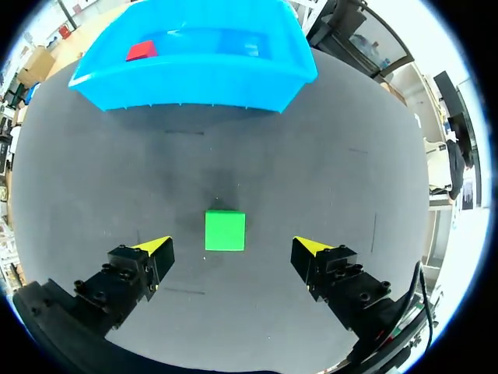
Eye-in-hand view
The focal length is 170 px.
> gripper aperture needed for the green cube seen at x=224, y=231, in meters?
0.03 meters
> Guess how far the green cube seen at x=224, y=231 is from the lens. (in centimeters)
11 centimeters
